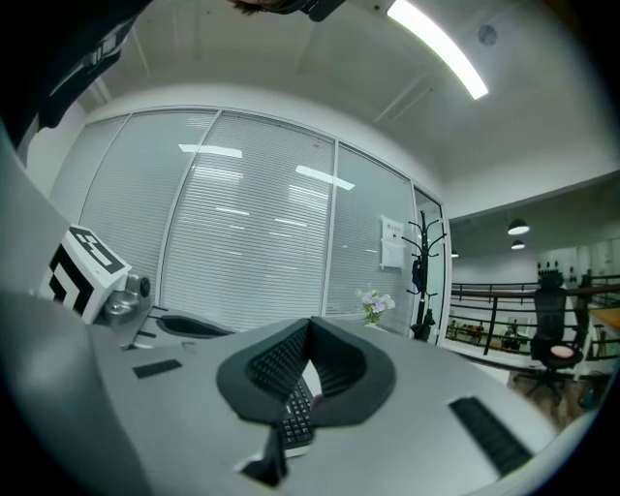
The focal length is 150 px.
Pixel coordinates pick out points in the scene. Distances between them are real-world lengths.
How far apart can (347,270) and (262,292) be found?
0.638 metres

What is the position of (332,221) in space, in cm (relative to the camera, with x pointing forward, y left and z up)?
(108.7, -16.3, 17.9)

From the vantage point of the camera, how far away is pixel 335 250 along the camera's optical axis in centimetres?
108.4

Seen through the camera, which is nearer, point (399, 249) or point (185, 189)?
point (185, 189)

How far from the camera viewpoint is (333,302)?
1.036 m

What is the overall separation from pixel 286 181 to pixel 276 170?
117 millimetres

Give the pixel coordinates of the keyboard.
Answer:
[295,418]

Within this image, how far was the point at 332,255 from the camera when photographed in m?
1.073

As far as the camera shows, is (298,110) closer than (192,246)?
No

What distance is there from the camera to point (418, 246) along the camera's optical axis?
3.609 feet

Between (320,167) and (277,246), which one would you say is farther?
(320,167)

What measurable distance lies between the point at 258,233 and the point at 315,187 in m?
0.553

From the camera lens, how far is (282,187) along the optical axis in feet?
3.262

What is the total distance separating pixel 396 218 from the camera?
1.348 metres

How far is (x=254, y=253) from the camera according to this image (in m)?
0.892

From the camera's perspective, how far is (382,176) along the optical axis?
135.6cm

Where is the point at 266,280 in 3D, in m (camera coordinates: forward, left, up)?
(0.901, 0.283, -0.227)

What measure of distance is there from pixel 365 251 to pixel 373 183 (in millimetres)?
679
